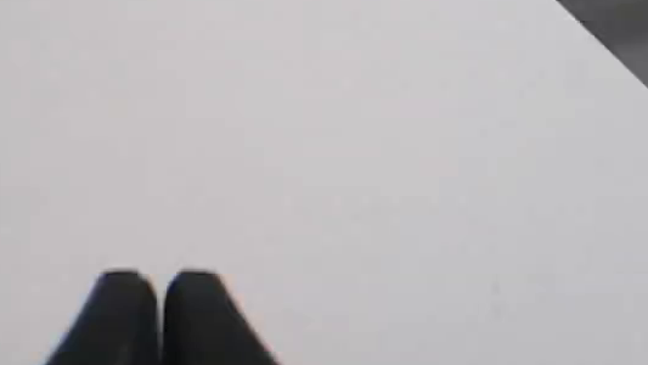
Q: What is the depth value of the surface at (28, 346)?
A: Relative to the camera, the surface at (28, 346) sits at a depth of 15.3 in.
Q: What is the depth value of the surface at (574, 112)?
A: Relative to the camera, the surface at (574, 112) sits at a depth of 21.9 in.
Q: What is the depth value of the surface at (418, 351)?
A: Relative to the camera, the surface at (418, 351) sits at a depth of 16.0 in.
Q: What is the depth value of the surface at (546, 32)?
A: Relative to the camera, the surface at (546, 32) sits at a depth of 24.8 in.
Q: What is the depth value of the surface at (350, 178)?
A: Relative to the camera, the surface at (350, 178) sits at a depth of 19.6 in.
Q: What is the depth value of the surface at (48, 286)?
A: Relative to the camera, the surface at (48, 286) sits at a depth of 16.5 in.
